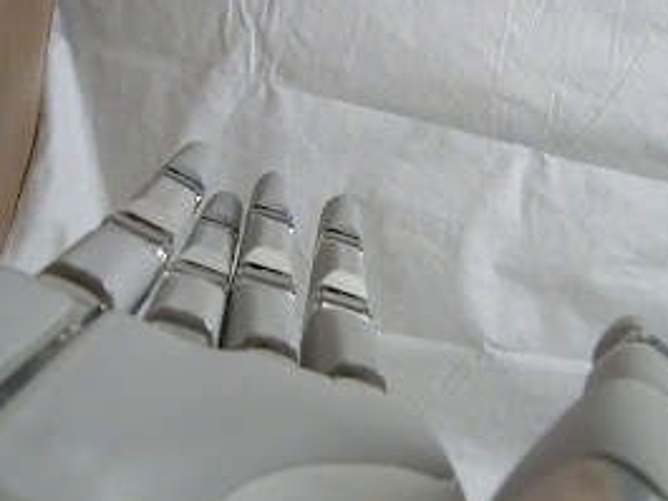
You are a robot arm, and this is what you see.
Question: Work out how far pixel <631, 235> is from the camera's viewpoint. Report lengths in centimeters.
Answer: ~62.4 centimeters.

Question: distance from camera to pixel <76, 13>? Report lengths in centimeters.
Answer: ~49.8 centimeters.

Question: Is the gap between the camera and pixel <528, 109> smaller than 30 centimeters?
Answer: Nope.

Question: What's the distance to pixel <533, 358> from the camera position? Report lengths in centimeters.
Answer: ~64.2 centimeters.

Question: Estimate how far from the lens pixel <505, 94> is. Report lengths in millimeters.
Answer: ~562 millimeters.

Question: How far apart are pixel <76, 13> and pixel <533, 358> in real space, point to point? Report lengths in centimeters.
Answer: ~57.3 centimeters.

